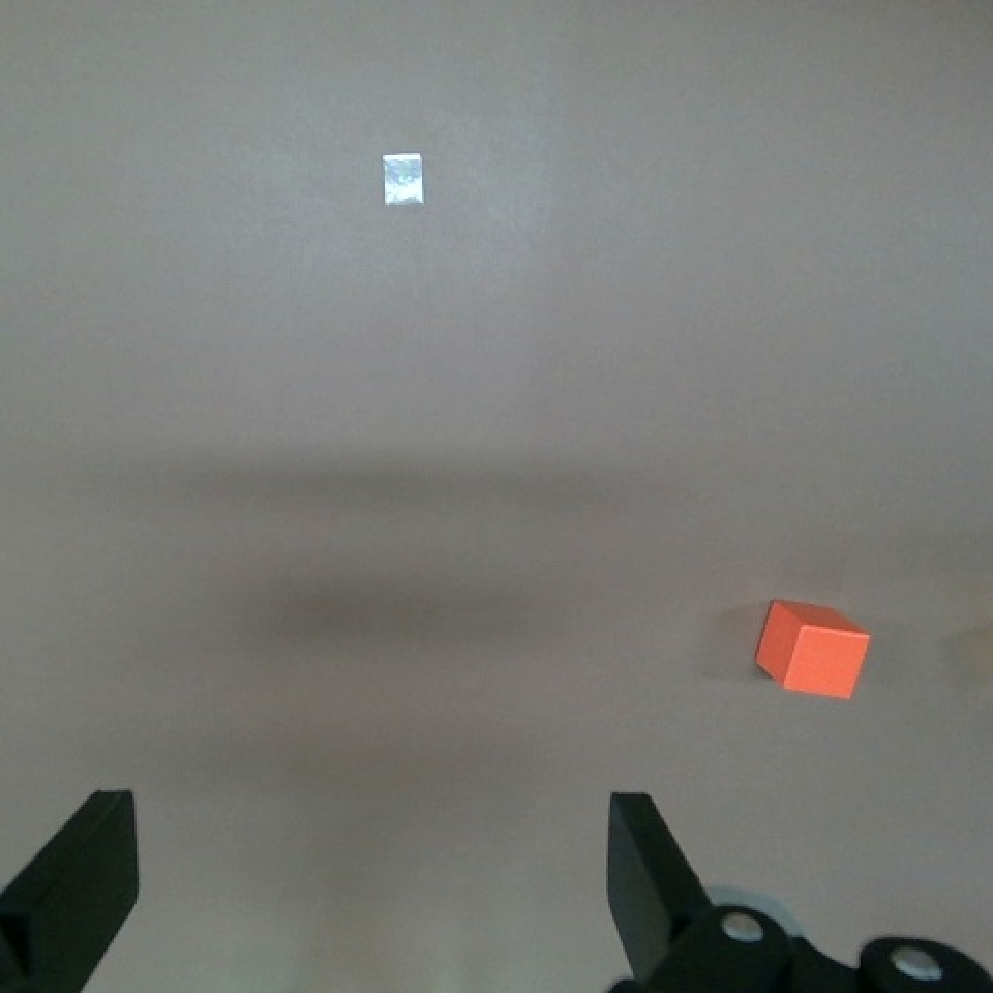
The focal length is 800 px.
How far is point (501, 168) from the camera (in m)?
0.508
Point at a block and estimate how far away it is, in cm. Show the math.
Position in the image: (814, 650)
Edge pixels: (800, 693), (824, 607)
Size in pixels = √((824 − 800)² + (693 − 607)²) = 89 px
Physical size ≈ 6.3 cm
Distance from the camera = focal length × physical size ÷ size in pixels = 800 × 6.3 ÷ 89 = 56.6 cm
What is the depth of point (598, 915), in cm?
63.6
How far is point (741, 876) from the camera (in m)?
0.632
